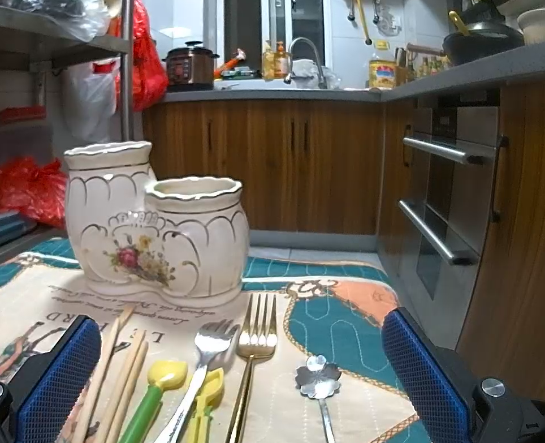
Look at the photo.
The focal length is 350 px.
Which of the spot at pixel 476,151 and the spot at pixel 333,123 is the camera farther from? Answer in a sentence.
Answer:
The spot at pixel 333,123, it's more distant.
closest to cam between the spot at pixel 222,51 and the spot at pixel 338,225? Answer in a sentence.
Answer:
The closer one is the spot at pixel 338,225.
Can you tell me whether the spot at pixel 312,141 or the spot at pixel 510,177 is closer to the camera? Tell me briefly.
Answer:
Closer: the spot at pixel 510,177
